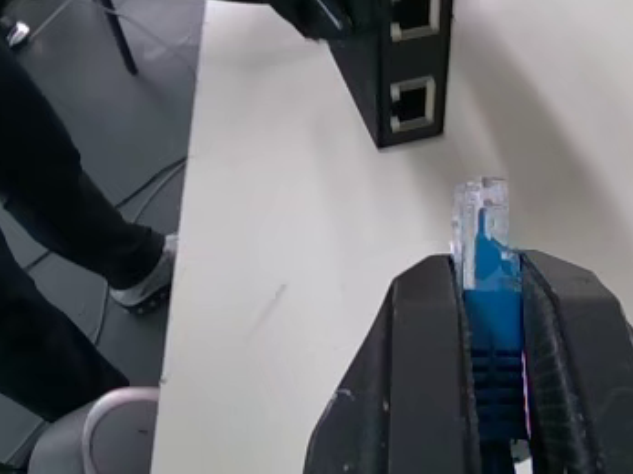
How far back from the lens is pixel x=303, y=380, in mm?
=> 225 mm
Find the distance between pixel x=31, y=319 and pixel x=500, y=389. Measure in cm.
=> 99.8 cm
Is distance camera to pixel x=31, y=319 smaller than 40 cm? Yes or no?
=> no
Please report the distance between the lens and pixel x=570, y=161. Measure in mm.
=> 228 mm
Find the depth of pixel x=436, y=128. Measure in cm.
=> 19.4 cm
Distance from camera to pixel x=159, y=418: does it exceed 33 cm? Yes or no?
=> no
